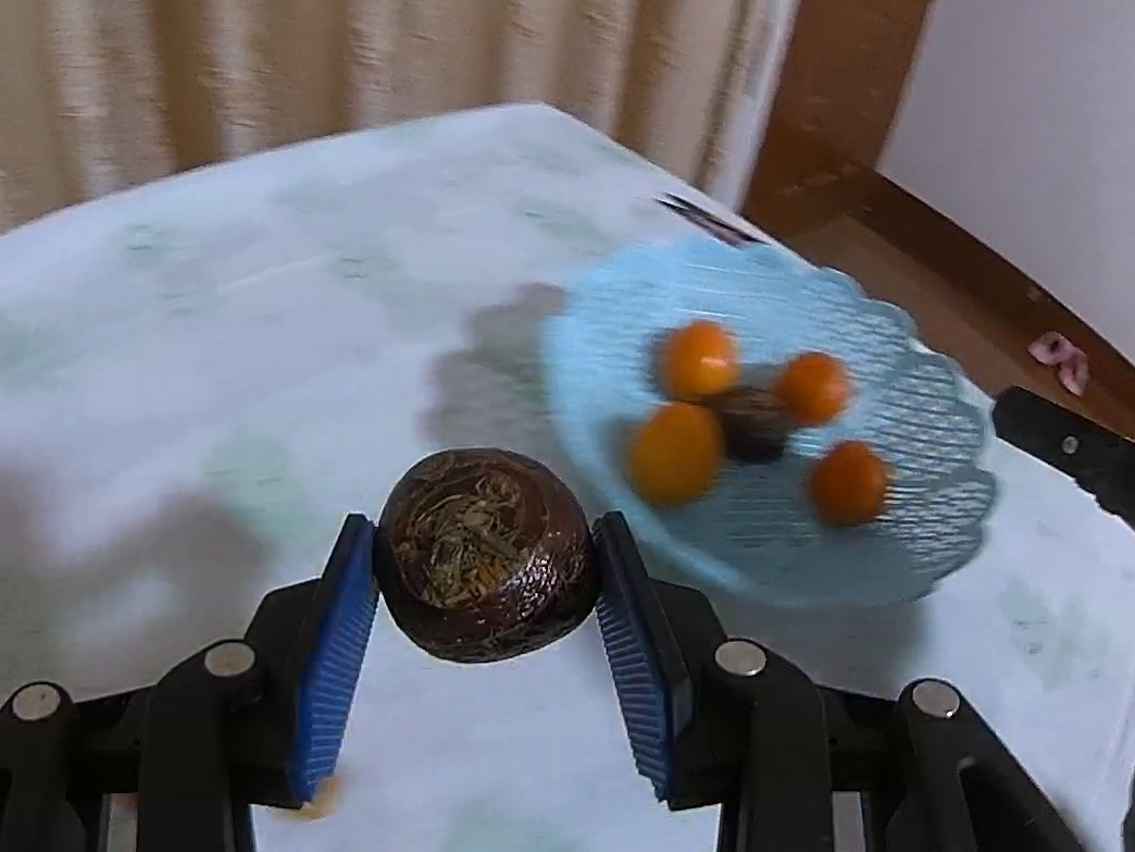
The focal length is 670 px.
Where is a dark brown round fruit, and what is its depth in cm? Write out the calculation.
Pixel: (484, 555)
Opposite edges: (380, 589), (584, 516)
Size in pixels = √((584 - 380)² + (589 - 516)²) = 217 px
Actual size ≈ 3.7 cm
Depth = focal length × actual size / size in pixels = 670 × 3.7 / 217 = 11.4 cm
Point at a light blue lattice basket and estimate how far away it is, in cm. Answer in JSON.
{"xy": [917, 514], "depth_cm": 25.1}
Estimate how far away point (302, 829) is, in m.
0.17
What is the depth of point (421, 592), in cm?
10.4
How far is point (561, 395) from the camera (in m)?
0.25
